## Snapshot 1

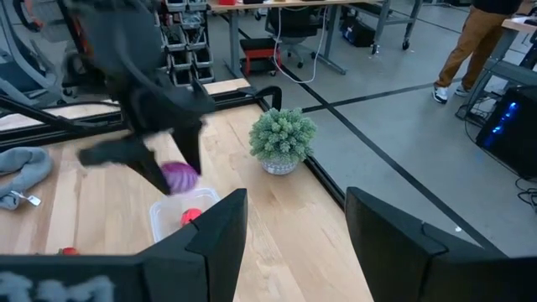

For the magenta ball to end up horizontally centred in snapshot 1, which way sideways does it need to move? right
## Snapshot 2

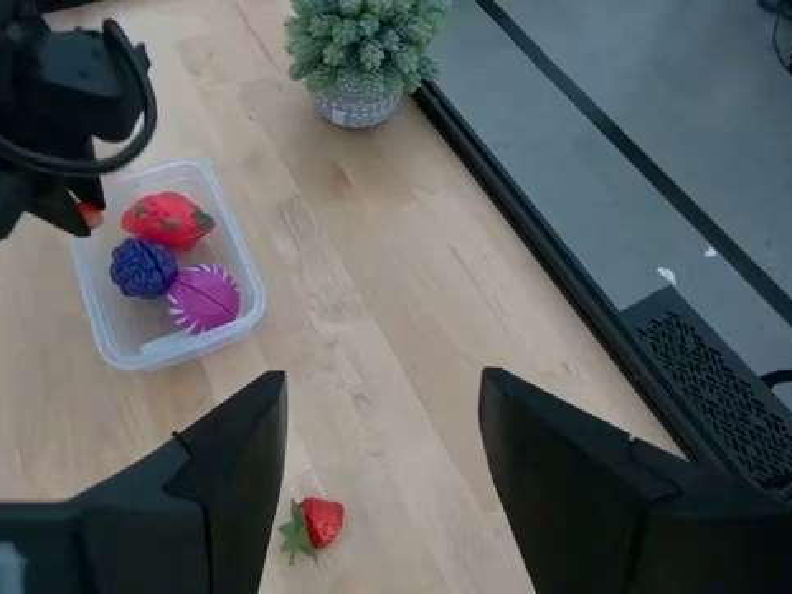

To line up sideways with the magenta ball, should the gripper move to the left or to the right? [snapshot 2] left
